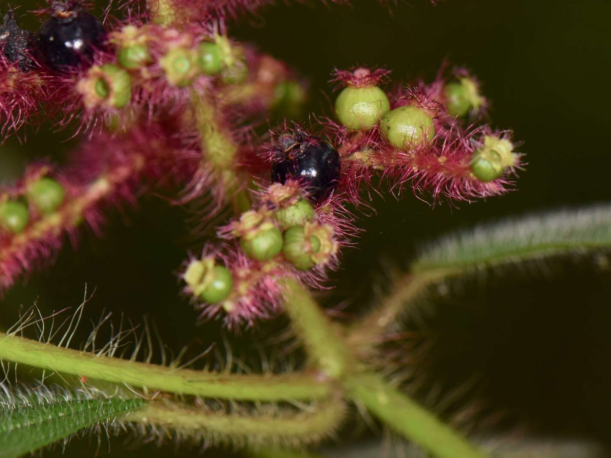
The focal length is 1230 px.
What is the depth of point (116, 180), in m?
0.122
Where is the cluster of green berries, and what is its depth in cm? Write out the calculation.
Location: (417, 119)
Edges: (338, 94), (513, 154)
Size in the image = sqrt((513 - 338)**2 + (154 - 94)**2) = 185 px
True size ~ 1.5 cm
Distance = focal length * true size / size in the image = 1230 * 1.5 / 185 = 10.0 cm
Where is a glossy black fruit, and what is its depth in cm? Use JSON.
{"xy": [306, 164], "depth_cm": 10.1}
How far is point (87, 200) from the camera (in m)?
0.122
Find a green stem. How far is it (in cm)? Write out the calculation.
Location: (246, 424)
Edges: (123, 418), (341, 424)
Size in the image = sqrt((341 - 123)**2 + (424 - 418)**2) = 218 px
True size ~ 2.0 cm
Distance = focal length * true size / size in the image = 1230 * 2.0 / 218 = 11.3 cm
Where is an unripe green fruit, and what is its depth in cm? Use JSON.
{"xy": [406, 127], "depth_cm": 10.2}
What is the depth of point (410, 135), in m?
0.102
